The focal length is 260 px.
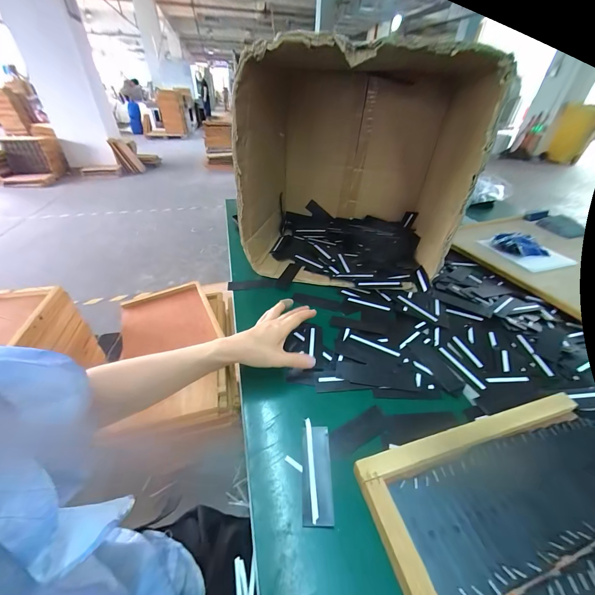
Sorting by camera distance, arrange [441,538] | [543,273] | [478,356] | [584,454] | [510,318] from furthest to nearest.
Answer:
[543,273] > [510,318] > [478,356] > [584,454] > [441,538]

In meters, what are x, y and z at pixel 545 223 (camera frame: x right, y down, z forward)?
(0.811, -0.240, 0.862)

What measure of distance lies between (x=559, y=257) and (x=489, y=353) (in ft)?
1.619

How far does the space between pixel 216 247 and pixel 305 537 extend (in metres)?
2.294

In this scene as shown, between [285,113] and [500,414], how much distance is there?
682 millimetres

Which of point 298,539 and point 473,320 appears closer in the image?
point 298,539

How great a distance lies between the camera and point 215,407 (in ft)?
2.332

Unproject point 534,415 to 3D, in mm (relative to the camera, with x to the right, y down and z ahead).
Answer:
(287, 142, 320)

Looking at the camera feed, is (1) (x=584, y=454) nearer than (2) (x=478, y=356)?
Yes

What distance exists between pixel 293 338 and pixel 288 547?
10.03 inches

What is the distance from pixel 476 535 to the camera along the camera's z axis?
243 mm

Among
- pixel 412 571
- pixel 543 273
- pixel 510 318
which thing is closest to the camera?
pixel 412 571

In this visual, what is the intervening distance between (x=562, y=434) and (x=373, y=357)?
0.758 ft

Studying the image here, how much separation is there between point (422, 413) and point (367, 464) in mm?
114

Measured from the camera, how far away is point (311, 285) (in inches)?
22.06

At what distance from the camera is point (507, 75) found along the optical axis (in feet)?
1.140

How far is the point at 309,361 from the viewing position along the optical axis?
36.5 cm

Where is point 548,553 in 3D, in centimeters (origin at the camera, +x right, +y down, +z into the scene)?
(22.2, 22.6, 23.4)

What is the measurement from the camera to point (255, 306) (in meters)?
0.546

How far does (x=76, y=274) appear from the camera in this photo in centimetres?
209.3

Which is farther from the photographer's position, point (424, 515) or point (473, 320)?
point (473, 320)

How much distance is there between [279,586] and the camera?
22.1 cm

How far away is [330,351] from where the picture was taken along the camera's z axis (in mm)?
414
